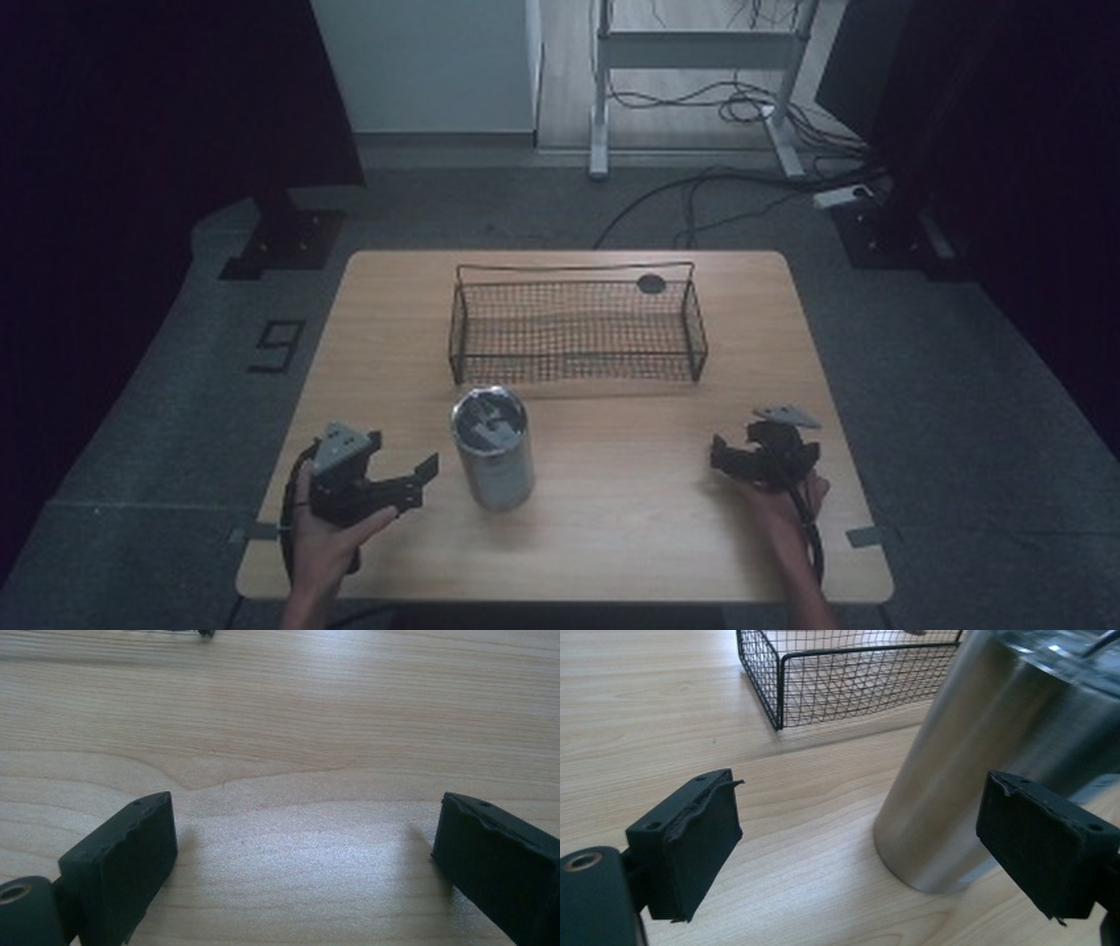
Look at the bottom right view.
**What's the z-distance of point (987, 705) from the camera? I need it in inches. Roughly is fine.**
4 inches

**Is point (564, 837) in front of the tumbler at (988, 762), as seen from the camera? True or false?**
False

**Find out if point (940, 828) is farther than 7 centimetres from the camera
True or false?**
True

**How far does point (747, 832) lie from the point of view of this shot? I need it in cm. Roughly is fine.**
21 centimetres

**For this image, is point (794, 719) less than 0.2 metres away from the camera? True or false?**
False

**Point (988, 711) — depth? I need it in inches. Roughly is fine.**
4 inches

